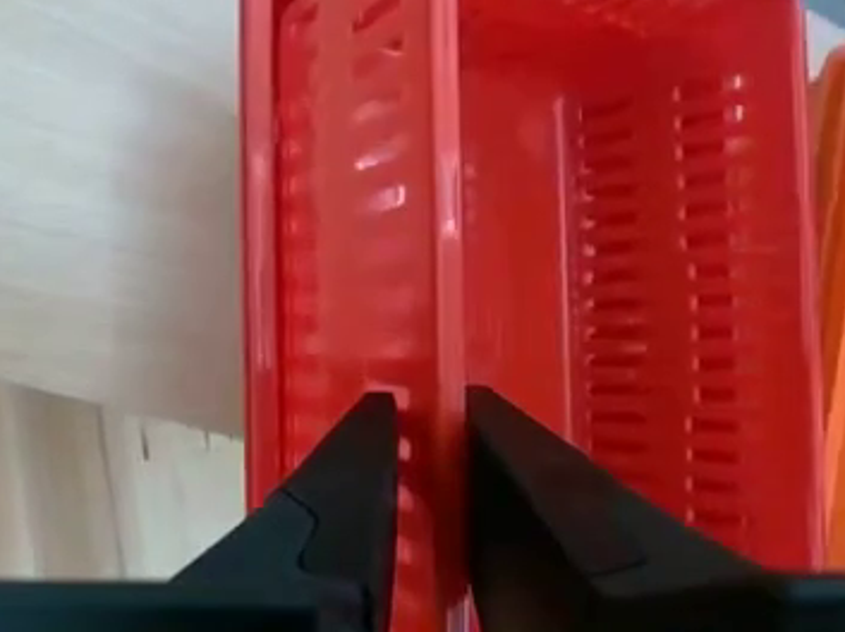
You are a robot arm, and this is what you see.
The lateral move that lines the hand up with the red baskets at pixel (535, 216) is 4 cm to the right.
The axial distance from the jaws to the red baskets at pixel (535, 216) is 10 cm.
